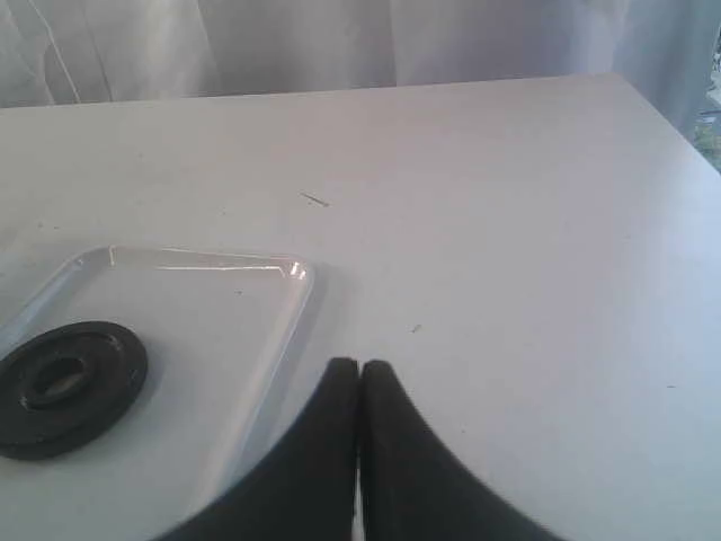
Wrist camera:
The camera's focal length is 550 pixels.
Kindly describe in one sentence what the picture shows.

The picture shows a pale tabletop with a shallow, light-coloured tray holding a round black object with a raised ring at its centre, while the dark tips of a gripper extend into view from the bottom edge.

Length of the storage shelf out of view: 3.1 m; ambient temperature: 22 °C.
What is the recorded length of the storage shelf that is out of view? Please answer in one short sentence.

The recorded length of the storage shelf is 3.1 m.

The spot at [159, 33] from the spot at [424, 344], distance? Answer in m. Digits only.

0.594

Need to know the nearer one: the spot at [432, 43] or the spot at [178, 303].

spot at [178, 303]

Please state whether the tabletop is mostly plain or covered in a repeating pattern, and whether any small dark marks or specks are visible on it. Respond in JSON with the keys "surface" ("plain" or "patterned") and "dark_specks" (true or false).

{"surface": "plain", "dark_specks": true}

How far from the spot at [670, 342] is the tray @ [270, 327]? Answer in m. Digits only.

0.236

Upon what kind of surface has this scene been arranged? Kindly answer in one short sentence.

The scene is arranged on a pale, smooth, flat tabletop.

